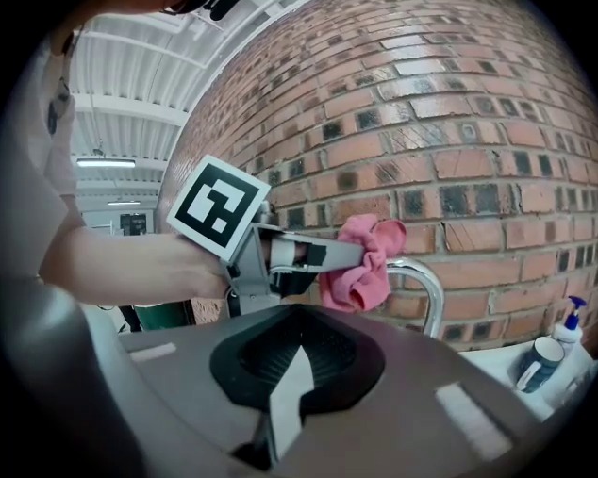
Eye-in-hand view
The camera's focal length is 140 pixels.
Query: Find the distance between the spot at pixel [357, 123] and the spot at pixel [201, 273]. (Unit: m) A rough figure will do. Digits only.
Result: 0.35
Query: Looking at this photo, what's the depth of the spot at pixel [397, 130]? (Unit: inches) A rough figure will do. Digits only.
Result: 7
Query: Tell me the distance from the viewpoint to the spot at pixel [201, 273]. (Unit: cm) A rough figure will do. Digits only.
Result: 11
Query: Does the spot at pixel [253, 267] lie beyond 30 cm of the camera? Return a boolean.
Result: False
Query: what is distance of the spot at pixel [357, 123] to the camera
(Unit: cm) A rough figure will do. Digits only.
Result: 23
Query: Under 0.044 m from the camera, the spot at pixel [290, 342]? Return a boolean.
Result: False
